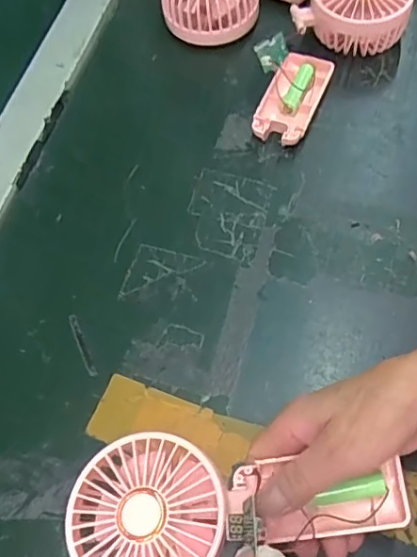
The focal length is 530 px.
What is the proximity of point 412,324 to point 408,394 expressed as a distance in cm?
11.9

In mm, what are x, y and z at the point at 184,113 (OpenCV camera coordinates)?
(-19, -147, 503)

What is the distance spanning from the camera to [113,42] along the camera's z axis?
0.553m

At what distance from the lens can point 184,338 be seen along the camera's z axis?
387 millimetres

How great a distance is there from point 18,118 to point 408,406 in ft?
1.341

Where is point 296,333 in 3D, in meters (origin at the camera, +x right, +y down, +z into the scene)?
(0.064, 0.040, 0.380)

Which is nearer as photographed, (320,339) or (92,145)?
(320,339)

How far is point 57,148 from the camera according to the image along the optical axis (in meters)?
0.484

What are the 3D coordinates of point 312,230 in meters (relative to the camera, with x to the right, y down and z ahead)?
(0.083, -0.037, 0.420)

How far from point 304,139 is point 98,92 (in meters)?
0.198

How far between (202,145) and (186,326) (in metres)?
0.170

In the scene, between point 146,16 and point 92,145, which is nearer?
point 92,145

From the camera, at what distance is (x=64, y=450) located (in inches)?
14.05

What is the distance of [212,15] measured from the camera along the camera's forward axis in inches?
20.26

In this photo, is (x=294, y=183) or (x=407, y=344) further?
(x=294, y=183)

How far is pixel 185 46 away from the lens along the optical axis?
0.538 m

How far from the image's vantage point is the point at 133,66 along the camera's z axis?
53.7 cm

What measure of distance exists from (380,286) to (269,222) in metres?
0.102

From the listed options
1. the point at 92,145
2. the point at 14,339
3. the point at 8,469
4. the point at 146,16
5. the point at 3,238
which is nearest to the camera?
the point at 8,469

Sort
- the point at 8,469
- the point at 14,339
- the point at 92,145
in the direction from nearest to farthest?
the point at 8,469 < the point at 14,339 < the point at 92,145

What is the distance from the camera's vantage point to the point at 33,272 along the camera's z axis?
16.84 inches

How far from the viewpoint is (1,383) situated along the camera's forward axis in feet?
1.268

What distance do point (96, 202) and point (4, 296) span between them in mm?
106
